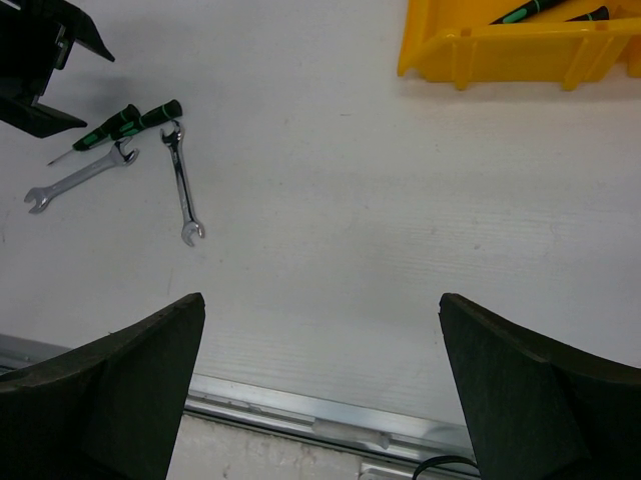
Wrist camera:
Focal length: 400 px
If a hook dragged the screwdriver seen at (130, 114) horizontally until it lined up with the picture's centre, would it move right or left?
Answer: Right.
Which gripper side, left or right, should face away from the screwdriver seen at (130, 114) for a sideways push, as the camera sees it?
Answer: Right.
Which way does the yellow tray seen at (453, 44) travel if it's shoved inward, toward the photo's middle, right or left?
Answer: Left.
